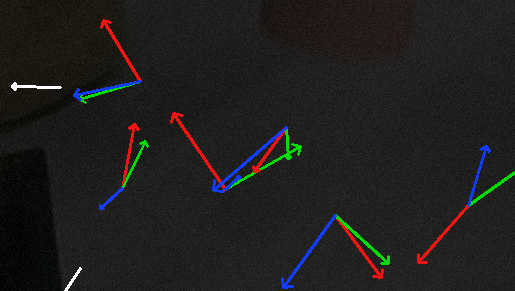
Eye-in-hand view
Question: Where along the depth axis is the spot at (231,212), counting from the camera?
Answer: The camera is 234 mm from the spot at (231,212).

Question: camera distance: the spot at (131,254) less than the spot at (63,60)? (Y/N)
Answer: Y.

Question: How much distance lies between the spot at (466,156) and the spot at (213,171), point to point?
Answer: Somewhere around 108 mm.

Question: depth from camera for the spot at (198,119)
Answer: Estimated at 273 mm.

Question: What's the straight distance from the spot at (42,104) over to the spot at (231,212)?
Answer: Close to 89 mm.

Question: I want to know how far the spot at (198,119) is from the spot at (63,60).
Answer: I get 58 mm.

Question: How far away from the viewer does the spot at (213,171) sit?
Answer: About 249 mm from the camera.

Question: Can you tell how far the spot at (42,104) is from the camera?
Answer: Approximately 259 mm.

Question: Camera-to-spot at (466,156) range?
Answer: Somewhere near 268 mm.

